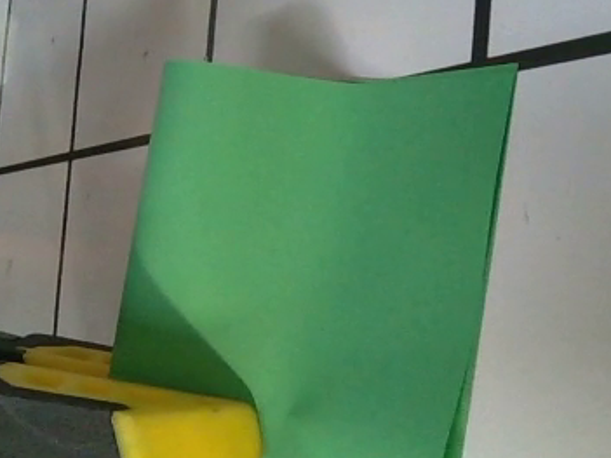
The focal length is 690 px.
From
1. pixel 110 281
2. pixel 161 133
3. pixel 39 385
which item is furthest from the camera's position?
pixel 110 281

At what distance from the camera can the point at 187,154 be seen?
169 millimetres

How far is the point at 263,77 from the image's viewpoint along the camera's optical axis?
17.0cm

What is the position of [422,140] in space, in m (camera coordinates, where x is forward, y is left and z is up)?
(0.149, -0.025, 0.019)

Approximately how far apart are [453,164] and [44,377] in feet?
0.34

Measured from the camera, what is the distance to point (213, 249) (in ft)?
0.56

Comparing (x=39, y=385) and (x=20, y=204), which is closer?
(x=39, y=385)

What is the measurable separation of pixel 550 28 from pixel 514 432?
7.5cm

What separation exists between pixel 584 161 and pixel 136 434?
10.2 cm

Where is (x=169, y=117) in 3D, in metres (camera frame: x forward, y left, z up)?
(0.170, 0.033, 0.027)

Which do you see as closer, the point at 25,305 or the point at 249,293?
the point at 249,293

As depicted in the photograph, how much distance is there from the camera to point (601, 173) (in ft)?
0.39

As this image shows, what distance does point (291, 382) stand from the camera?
0.17 metres

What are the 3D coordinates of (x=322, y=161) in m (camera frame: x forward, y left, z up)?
(0.165, -0.004, 0.016)

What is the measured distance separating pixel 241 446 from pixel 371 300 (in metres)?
0.05

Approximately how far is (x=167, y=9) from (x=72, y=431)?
15.4cm

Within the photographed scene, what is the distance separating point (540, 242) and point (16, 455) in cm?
11.4

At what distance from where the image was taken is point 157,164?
0.561ft

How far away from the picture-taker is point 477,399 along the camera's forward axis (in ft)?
0.43

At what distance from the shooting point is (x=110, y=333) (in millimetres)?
247

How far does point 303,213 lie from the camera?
166mm

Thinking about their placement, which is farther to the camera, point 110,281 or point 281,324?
point 110,281

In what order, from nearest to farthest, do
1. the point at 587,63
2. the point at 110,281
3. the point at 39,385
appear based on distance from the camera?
1. the point at 587,63
2. the point at 39,385
3. the point at 110,281
